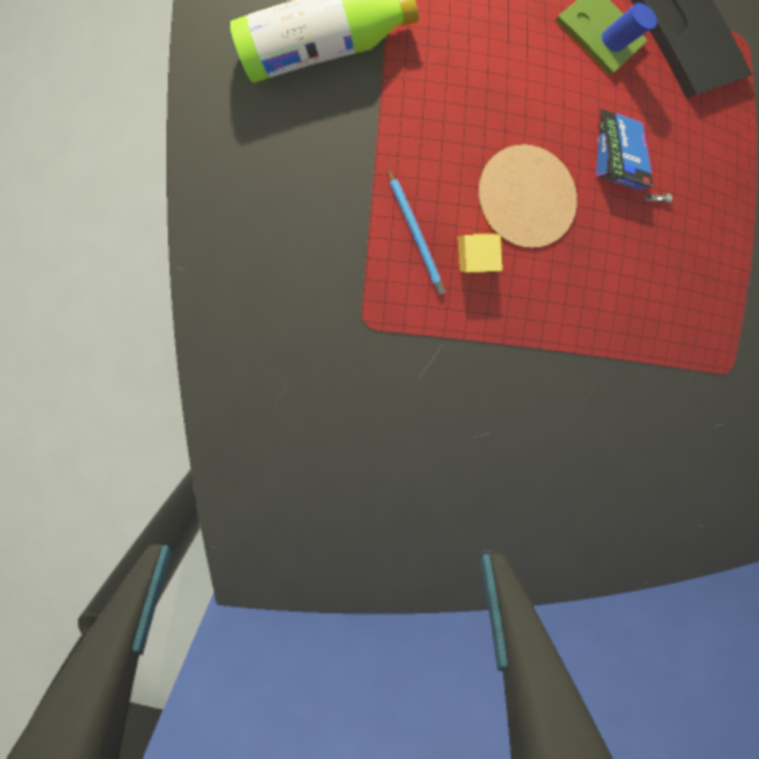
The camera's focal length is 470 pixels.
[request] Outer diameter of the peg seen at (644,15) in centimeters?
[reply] 2.5
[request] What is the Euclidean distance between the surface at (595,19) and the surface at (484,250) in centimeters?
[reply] 27.6
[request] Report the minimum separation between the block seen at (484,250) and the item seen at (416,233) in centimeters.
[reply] 2.0
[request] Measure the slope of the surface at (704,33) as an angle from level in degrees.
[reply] 0
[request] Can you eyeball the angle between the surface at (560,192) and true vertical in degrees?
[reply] 90
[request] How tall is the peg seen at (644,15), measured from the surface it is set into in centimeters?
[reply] 6.4
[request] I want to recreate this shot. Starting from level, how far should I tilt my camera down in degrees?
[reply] 74
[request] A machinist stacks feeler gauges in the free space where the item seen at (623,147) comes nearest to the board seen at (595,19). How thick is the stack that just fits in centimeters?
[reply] 3.9
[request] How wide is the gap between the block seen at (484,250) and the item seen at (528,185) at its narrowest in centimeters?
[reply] 0.6
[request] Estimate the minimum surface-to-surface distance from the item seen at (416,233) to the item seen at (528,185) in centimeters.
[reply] 6.0
